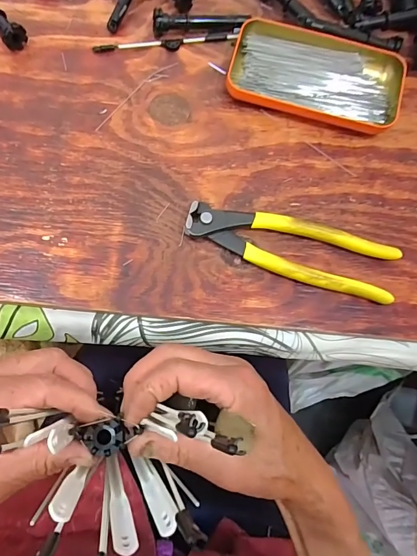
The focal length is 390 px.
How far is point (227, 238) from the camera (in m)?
0.294
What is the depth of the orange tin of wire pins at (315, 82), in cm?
33.5
